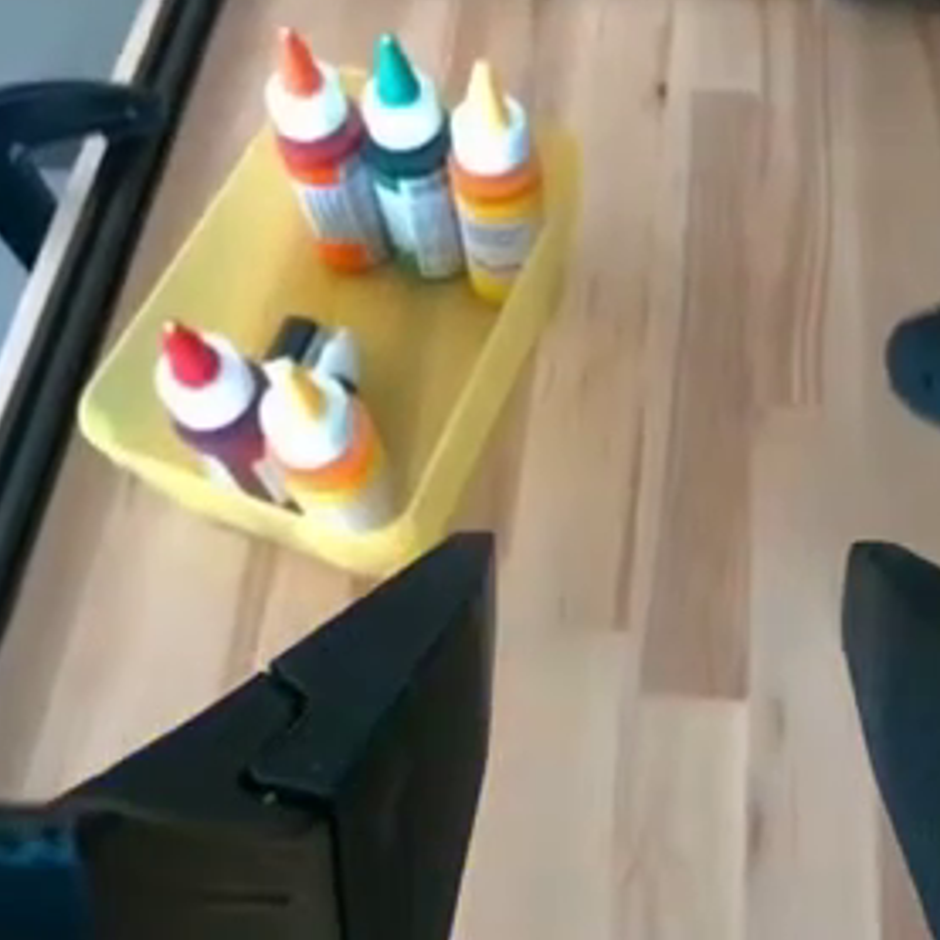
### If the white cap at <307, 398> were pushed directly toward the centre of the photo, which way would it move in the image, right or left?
right

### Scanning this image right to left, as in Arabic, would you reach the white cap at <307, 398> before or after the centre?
after

